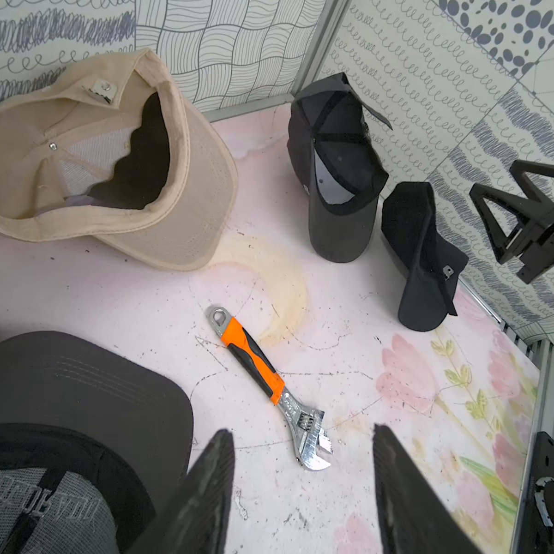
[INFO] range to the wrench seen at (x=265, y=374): 34.6 centimeters
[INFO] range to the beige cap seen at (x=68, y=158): 37.0 centimeters
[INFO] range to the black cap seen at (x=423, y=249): 46.3 centimeters
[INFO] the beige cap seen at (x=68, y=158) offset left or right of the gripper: Left 27.9 centimeters
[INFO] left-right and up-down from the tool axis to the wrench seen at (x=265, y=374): Left 4.3 centimeters, down 16.6 centimeters
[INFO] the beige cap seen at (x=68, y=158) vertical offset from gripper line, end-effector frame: Up 3.1 centimeters
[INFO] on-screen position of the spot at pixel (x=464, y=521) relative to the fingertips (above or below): Below
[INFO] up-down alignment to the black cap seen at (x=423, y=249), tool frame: Down 9.7 centimeters
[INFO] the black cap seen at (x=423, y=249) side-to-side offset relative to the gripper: Right 17.9 centimeters
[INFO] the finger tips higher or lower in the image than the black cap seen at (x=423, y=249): Lower
